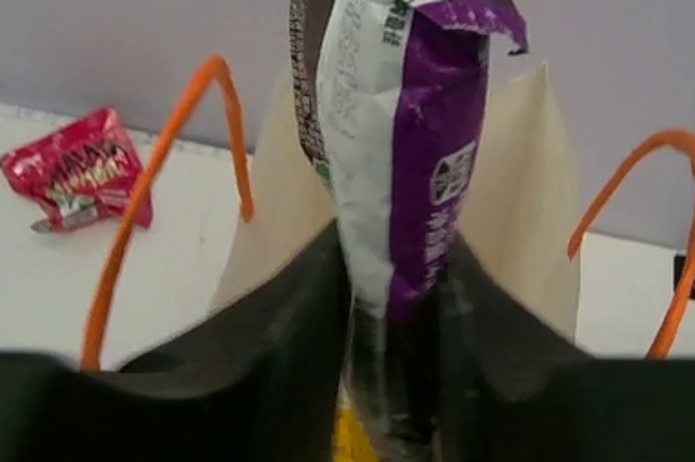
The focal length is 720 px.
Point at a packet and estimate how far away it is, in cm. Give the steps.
Location: (79, 173)
Edges: (32, 198), (135, 150)
Apparent span = sqrt((135 - 32)^2 + (198 - 150)^2) = 114 px
Real span: about 7.7 cm
Depth = focal length * real span / apparent span = 720 * 7.7 / 114 = 48.6 cm
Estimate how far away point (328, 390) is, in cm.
12.1
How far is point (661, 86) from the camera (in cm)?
39.6
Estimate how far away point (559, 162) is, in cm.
26.4
